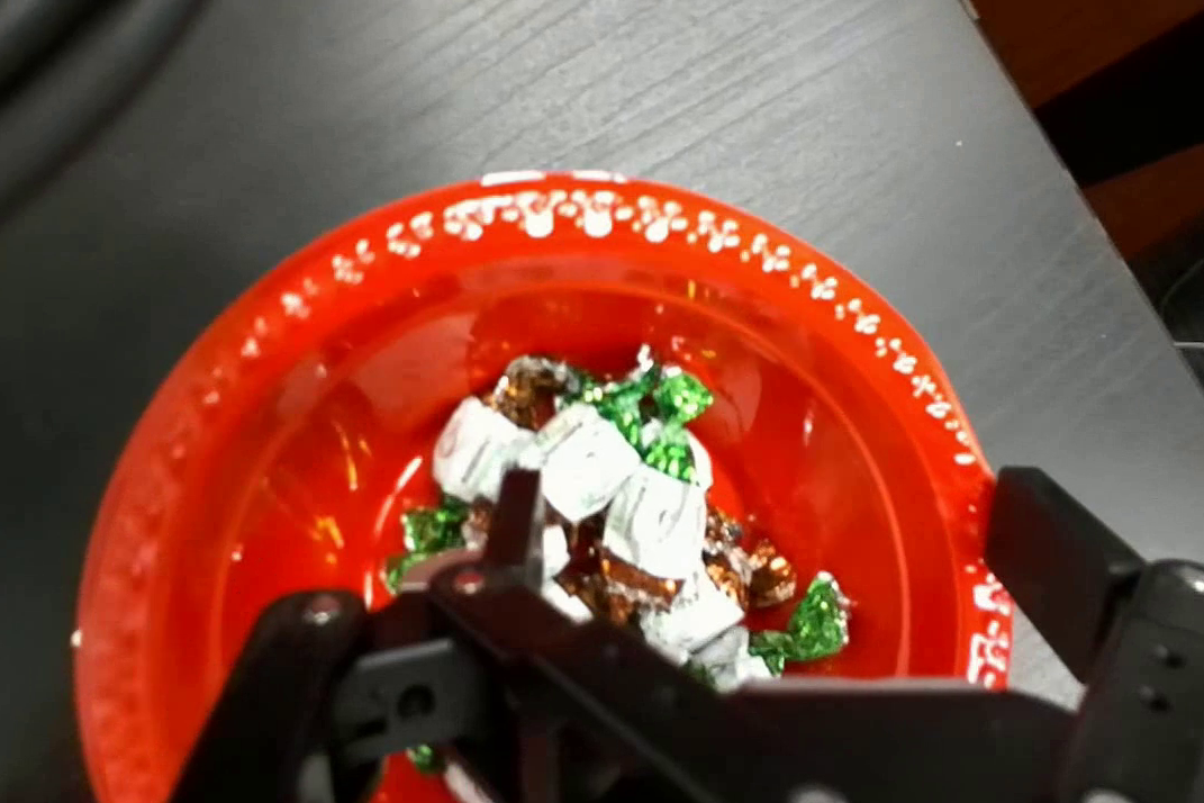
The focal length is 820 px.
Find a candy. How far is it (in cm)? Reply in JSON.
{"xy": [482, 442], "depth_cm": 18.1}
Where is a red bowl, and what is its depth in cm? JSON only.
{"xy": [578, 265], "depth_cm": 15.7}
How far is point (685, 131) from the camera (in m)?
0.215
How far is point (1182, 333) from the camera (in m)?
1.078
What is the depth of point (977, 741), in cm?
8.8
